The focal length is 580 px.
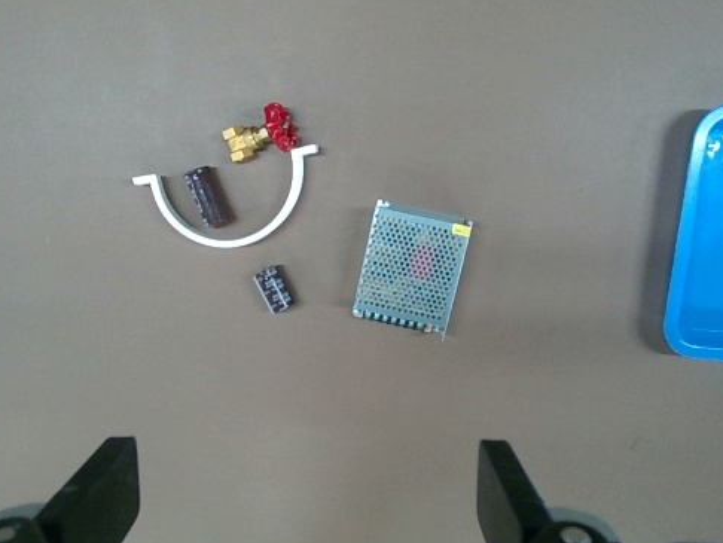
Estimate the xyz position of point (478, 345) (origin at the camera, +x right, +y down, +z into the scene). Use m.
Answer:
(0.130, 0.083, 0.653)

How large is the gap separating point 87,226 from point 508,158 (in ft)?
1.539

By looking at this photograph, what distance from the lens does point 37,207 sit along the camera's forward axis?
2.061 feet

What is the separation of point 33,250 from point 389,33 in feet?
1.512

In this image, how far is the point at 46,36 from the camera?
597 millimetres

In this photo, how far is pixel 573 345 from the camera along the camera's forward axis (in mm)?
652

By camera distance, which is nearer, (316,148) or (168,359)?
(316,148)

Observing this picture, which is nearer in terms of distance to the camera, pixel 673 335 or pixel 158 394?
pixel 673 335

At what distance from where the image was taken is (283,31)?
596mm

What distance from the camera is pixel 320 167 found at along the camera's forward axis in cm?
62.0

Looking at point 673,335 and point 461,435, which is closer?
point 673,335

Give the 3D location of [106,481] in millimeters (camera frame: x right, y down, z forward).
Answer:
(-58, 48, 131)

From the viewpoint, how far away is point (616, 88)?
0.605 meters

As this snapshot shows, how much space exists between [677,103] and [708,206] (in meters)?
0.115

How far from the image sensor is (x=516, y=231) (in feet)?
2.070

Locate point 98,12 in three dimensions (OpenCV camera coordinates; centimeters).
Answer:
(-28.0, -27.6, 59.3)

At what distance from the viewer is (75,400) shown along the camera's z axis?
0.666 metres

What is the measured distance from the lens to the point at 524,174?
0.621m

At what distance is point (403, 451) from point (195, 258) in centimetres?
32.5

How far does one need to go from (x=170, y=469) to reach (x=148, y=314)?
0.618 ft

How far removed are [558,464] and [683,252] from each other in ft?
0.903
